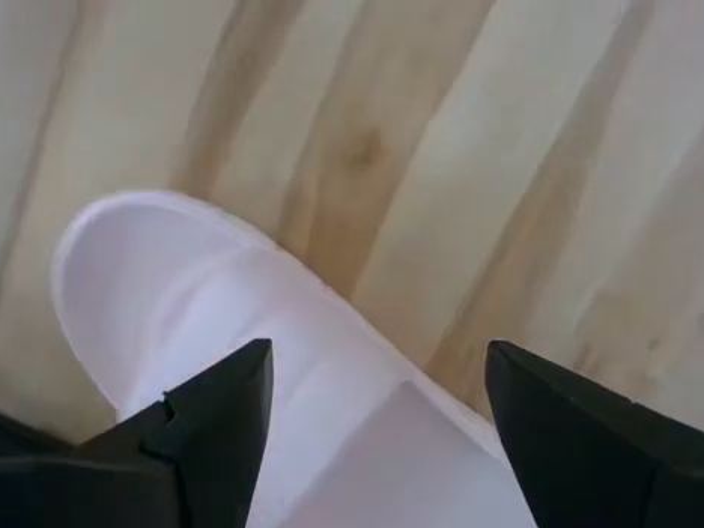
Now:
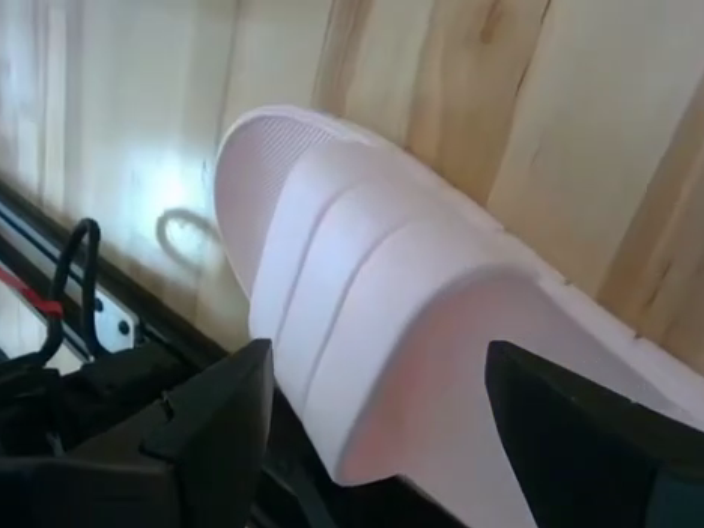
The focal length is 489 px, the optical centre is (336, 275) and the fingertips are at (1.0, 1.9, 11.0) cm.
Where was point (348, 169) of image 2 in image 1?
[259, 287]
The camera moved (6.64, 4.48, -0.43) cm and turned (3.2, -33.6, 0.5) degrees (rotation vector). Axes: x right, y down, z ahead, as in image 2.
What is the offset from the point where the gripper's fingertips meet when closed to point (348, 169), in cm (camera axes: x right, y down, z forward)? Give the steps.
Same point in image 1: (259, 287)
Lens distortion: small
With the camera's turn undone = (259, 287) rotated by (-3.2, 33.6, -0.5) degrees = (561, 317)
Parallax in x = 561 - 348 = 213 px
Pixels from centre = 561 - 336 = 225 px
Depth = (focal length × move right - pixels from centre × move ahead) / parallax = (489 × 6.64 - 225 × (-0.43)) / 213 = (3246.96 - (-96.75)) / 213 = 3343.71 / 213 = 15.7 cm
Right of the camera = (x - centre x) × depth / focal length = (348 - 336) × 15.7 / 489 = 0.4 cm
Down from the camera = (y - centre y) × depth / focal length = (169 - 275) × 15.7 / 489 = -3.4 cm
Offset = (right, down, depth) - fingertips = (0.4, -3.4, 15.7) - (1.0, 1.9, 11.0) = (-0.6, -5.3, 4.7) cm
Is that point where the fingertips would close? no
